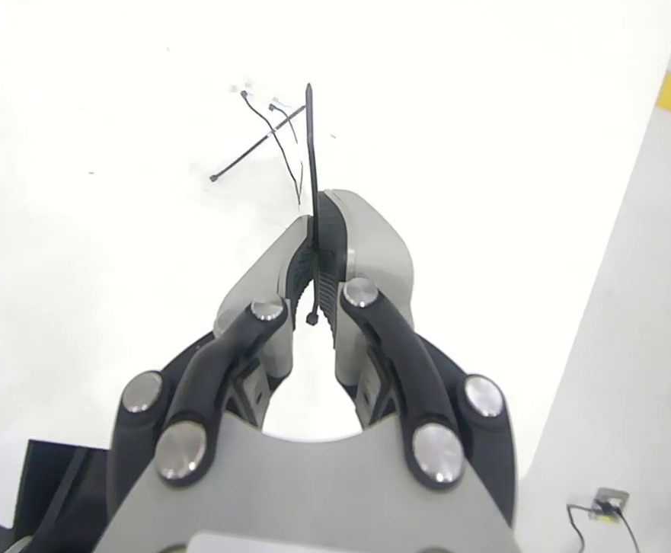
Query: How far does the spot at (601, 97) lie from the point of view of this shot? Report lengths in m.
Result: 0.276 m.
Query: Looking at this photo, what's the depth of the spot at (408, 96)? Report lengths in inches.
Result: 10.0 in.
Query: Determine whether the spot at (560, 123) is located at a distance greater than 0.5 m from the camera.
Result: Nope.
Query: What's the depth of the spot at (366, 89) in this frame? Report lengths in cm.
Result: 24.7 cm.
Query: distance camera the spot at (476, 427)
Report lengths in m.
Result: 0.073 m.
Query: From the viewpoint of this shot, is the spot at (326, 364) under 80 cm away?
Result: Yep.
